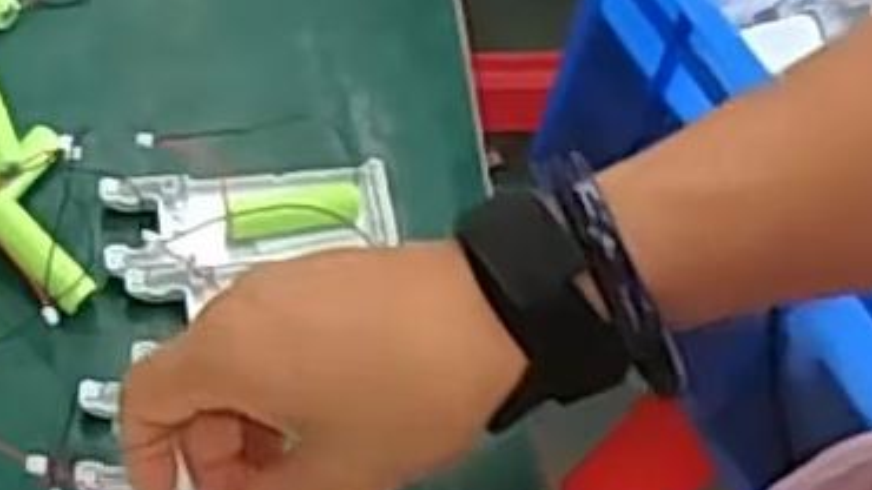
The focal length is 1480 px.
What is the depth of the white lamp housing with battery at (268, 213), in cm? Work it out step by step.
Endpoints: (101, 201), (390, 182)
True size ≈ 10.7 cm
Apparent size = √((390 - 101)² + (201 - 182)²) = 290 px
Depth = focal length × true size / apparent size = 1480 × 10.7 / 290 = 54.6 cm
